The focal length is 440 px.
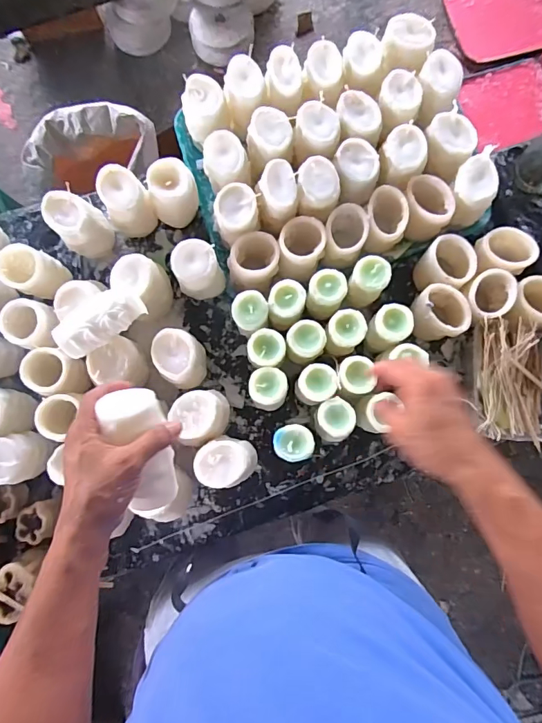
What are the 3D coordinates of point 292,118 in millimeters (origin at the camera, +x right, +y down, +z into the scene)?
(30, -350, 629)

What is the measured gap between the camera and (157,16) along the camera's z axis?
1.393m

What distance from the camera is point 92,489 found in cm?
37.6

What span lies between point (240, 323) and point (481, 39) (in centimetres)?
156.5

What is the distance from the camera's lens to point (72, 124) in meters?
0.895

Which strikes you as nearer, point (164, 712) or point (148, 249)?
point (164, 712)

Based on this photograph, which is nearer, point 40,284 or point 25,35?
point 40,284

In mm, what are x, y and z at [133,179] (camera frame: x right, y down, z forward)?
(-187, -248, 596)

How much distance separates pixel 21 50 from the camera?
1494 mm

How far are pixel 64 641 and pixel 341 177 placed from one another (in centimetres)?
61.4

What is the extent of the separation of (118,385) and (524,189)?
0.639 meters

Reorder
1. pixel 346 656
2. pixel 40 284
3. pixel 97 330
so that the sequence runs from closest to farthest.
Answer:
pixel 346 656, pixel 97 330, pixel 40 284

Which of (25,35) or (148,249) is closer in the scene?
(148,249)

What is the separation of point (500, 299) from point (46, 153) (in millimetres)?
922

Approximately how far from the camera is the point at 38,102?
147.6 cm

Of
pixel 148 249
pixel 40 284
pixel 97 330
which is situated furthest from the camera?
pixel 148 249

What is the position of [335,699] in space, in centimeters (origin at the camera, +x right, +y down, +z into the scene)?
(3.5, 18.1, 23.4)

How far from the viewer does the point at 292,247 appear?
0.649 meters

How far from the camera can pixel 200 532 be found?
641 mm

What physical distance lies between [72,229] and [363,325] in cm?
40.9

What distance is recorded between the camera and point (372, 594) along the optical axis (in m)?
0.352

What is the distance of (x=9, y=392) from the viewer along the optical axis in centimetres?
58.1

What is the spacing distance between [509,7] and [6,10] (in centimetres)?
158.6
